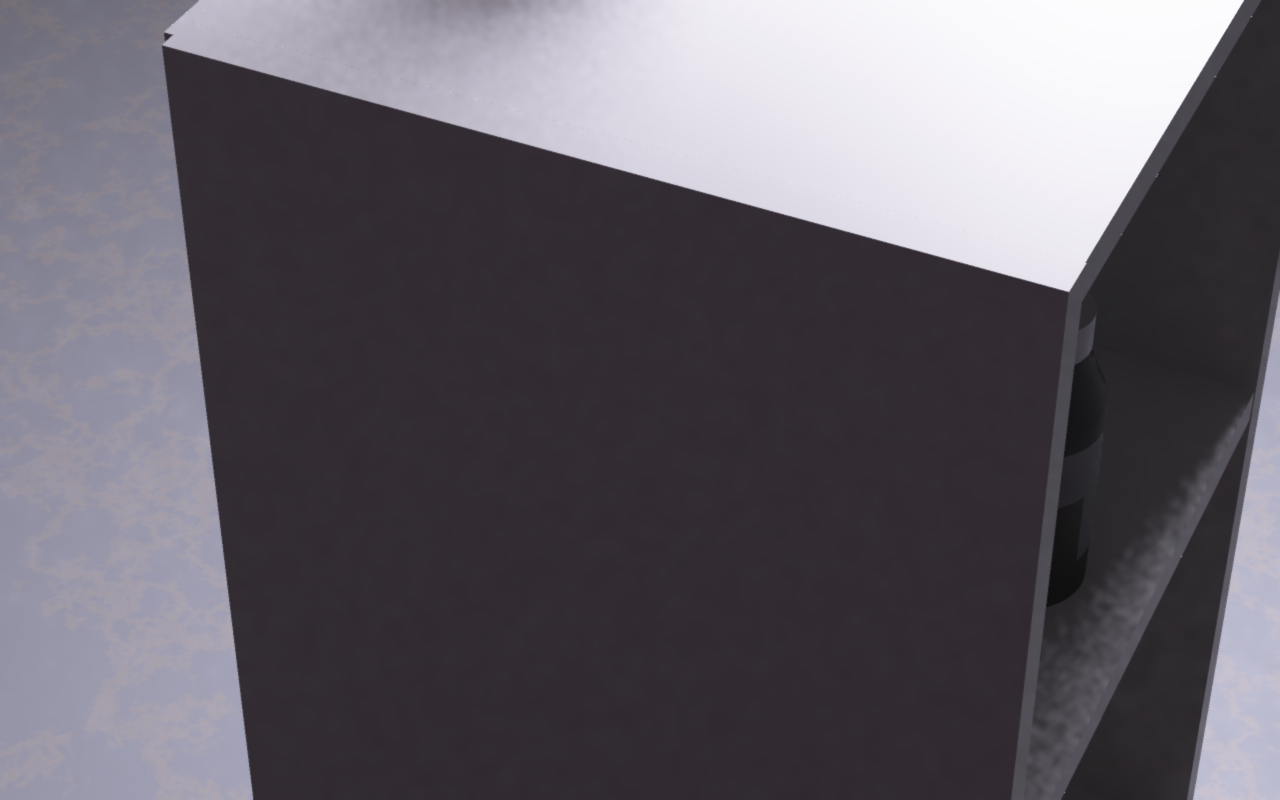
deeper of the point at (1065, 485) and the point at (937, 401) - The point at (1065, 485)
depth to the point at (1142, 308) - 1.021 m
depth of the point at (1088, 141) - 0.752 m
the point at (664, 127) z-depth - 0.758 m
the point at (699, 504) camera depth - 0.799 m
